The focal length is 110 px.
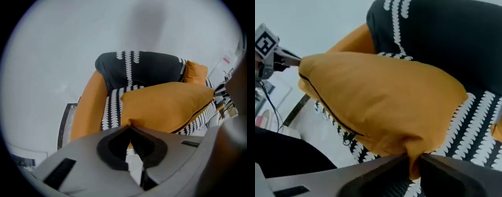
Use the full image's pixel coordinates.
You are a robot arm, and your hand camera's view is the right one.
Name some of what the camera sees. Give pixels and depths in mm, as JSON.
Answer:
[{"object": "backrest", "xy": [466, 38], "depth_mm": 277}]

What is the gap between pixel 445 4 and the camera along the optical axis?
11.21 inches

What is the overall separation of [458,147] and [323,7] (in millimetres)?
1499

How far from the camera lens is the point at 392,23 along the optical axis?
51.7 cm

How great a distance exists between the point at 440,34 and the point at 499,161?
1.558 ft

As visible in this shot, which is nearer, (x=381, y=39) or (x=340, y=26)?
(x=381, y=39)

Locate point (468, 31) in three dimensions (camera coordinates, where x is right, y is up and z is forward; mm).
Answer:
(274, 223, 258)

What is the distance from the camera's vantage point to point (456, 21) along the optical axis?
27.6 cm

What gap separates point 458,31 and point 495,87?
0.801ft

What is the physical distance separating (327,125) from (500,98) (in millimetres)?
1258

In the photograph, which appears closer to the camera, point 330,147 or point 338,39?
point 330,147

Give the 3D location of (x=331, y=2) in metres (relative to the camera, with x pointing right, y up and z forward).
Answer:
(-0.524, 0.920, 0.964)

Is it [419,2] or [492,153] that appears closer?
[492,153]

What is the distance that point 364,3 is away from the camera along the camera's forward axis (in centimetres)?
65.6

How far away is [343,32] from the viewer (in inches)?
46.50

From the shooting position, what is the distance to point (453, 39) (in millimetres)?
320

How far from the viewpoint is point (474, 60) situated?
0.952 feet

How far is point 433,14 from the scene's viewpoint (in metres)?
0.331
